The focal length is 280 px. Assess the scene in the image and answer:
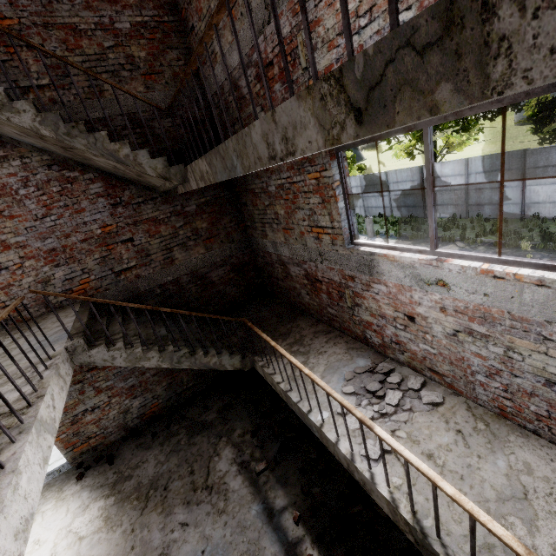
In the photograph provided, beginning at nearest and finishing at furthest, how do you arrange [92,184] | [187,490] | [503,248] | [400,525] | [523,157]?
[400,525], [187,490], [92,184], [503,248], [523,157]

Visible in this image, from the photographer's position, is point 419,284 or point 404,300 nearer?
point 419,284

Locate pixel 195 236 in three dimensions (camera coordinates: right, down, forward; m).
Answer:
(-1.98, -1.00, 6.71)

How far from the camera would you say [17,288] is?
17.3 feet

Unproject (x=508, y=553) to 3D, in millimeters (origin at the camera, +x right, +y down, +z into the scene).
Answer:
(1795, 2147, 2164)

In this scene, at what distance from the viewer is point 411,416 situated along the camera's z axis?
134 inches

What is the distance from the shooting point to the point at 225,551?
4160mm

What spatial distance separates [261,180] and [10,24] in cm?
472

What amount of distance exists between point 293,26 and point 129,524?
8.04 m

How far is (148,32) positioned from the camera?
5488 millimetres

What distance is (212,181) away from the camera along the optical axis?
3.29 meters

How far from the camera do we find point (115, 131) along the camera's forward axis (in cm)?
554

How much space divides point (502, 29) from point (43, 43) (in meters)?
7.03

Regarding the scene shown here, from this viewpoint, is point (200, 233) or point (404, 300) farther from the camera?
point (200, 233)

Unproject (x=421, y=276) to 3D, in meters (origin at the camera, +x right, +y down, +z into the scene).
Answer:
(1.69, -0.02, 3.27)

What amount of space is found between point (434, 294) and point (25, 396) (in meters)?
4.36

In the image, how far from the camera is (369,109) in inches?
47.9

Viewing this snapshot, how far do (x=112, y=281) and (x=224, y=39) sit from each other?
5.08 metres

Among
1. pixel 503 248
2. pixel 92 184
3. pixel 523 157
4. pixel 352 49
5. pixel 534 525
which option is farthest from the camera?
pixel 523 157

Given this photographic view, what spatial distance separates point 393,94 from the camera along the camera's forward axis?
1.10 meters

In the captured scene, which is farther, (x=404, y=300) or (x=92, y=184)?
(x=92, y=184)

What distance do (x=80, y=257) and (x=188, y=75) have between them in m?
4.47

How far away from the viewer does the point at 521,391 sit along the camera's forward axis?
281 centimetres
